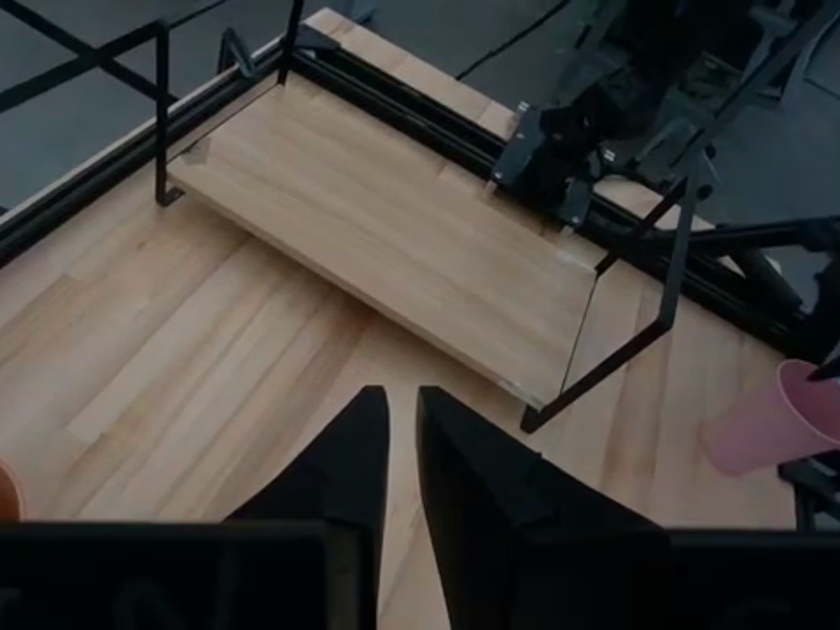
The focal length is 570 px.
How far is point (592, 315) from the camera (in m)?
0.631
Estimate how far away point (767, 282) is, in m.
0.708
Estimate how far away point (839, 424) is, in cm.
49.7
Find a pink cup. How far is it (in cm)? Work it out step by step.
Location: (797, 419)
Endpoints: (771, 382), (789, 459)
Size in the image = sqrt((789 - 771)^2 + (459 - 382)^2) = 79 px
True size ≈ 7.1 cm
Distance from the camera = focal length * true size / size in the image = 570 * 7.1 / 79 = 51.2 cm
